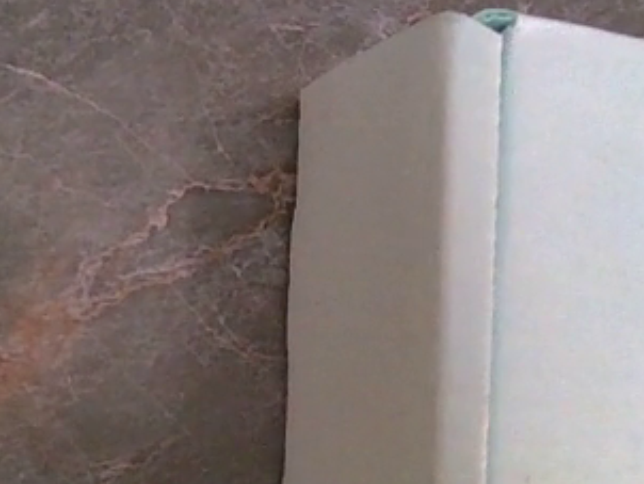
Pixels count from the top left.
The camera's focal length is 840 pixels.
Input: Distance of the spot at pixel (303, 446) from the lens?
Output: Approximately 0.117 m.
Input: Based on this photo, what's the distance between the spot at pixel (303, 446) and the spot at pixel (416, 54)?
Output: Approximately 0.055 m.
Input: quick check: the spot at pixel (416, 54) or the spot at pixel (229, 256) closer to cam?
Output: The spot at pixel (416, 54).
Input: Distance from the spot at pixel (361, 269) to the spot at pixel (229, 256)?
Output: Approximately 0.025 m.
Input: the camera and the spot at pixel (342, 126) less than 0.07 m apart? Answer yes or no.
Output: No.
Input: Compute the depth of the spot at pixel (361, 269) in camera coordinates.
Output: Approximately 0.106 m.
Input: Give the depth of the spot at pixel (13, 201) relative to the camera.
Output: Approximately 0.108 m.
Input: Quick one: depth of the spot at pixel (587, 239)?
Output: Approximately 0.099 m.
